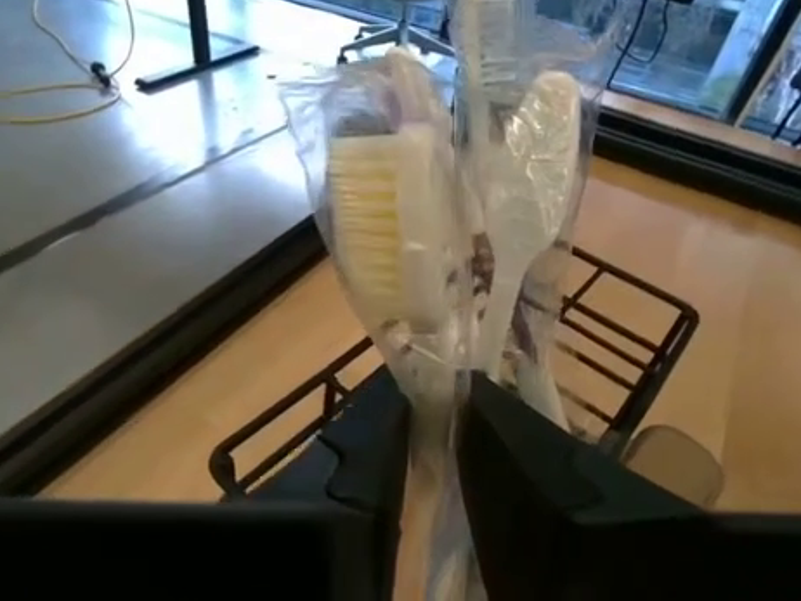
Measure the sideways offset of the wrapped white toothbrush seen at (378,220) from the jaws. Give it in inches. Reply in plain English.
Roughly 0.4 inches left for the wrapped white toothbrush seen at (378,220).
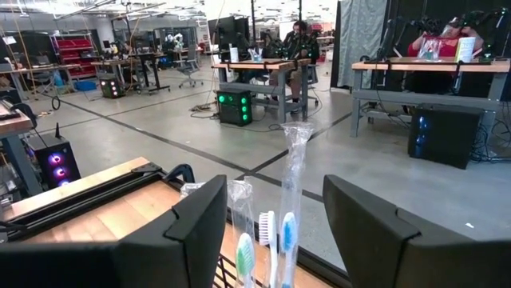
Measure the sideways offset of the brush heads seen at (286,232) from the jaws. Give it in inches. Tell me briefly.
Roughly 0.6 inches right for the brush heads seen at (286,232).
